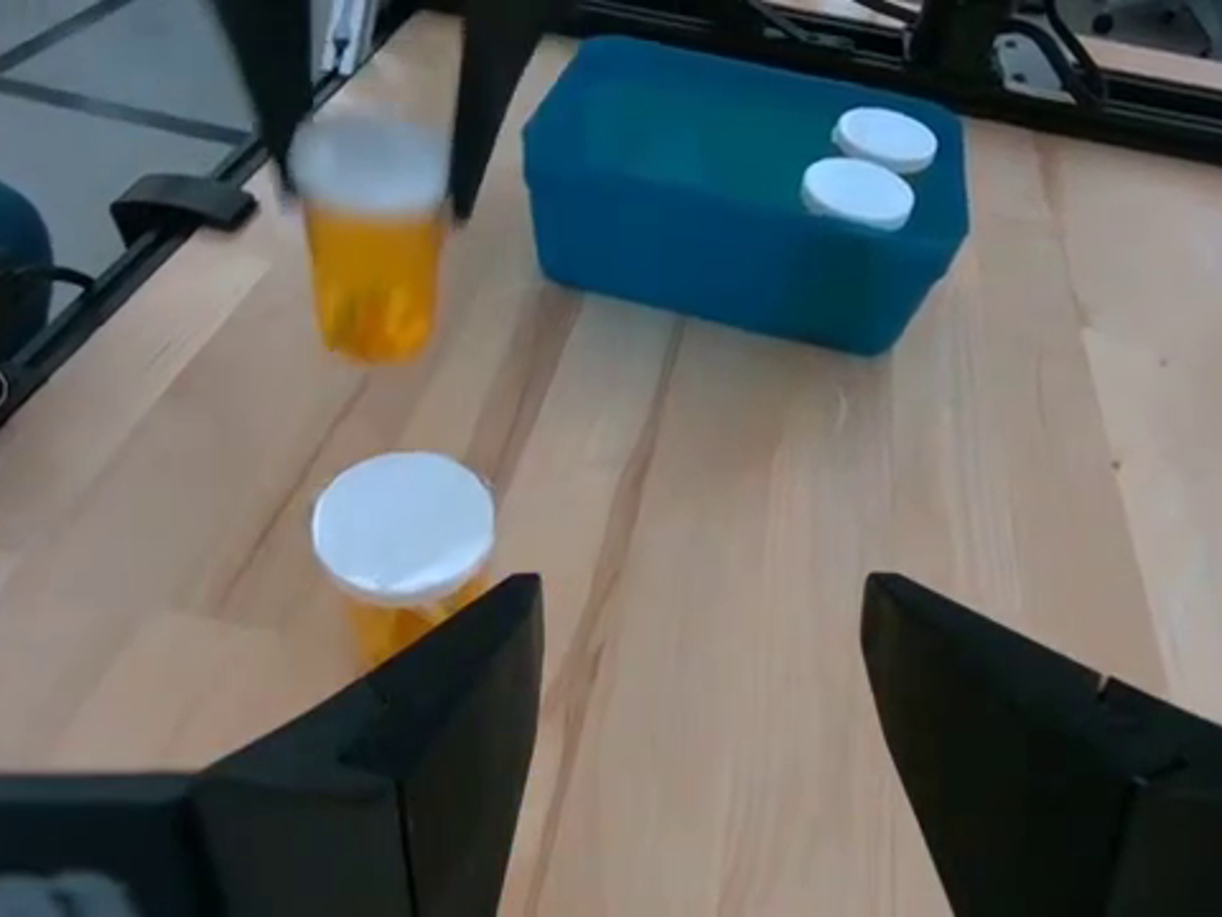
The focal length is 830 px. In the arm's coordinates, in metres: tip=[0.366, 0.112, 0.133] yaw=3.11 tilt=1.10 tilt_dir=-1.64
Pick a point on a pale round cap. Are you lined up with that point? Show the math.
Pale round cap: pixel (882, 136)
Where the gripper would land if lowered vertically: (621, 906)
Offset right in the picture ~ 0.108 m
Offset up in the picture ~ 0.292 m
Picture right, in the arm's axes = (cos(yaw), sin(yaw)) = (cos(3.11), sin(3.11)) = (-1.000, 0.032)
Picture up, in the arm's axes = (-sin(yaw), cos(yaw)) = (-0.032, -1.000)
Move = offset right * picture right + offset up * picture up = 0.108 * (-1.000, 0.032) + 0.292 * (-0.032, -1.000) = (-0.117, -0.289) m
New position = tip + move = (0.366, 0.112) + (-0.117, -0.289) = (0.249, -0.177) m
Distance to move = sqrt((-0.117)**2 + (-0.289)**2) = 0.312 m
Lined up (within 0.02 m)? 0.312 >= 0.02, so no
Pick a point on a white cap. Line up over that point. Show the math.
White cap: pixel (406, 508)
Where the gripper would land if lowered vertically: (621, 906)
Offset right in the picture ~ -0.060 m
Offset up in the picture ~ 0.074 m
Picture right, in the arm's axes = (cos(yaw), sin(yaw)) = (cos(3.11), sin(3.11)) = (-1.000, 0.032)
Picture up, in the arm's axes = (-sin(yaw), cos(yaw)) = (-0.032, -1.000)
Move = offset right * picture right + offset up * picture up = -0.060 * (-1.000, 0.032) + 0.074 * (-0.032, -1.000) = (0.058, -0.076) m
New position = tip + move = (0.366, 0.112) + (0.058, -0.076) = (0.424, 0.036) m
Distance to move = sqrt(0.058**2 + (-0.076)**2) = 0.096 m
Lined up before moving (within 0.02 m)? 0.096 >= 0.02, so no
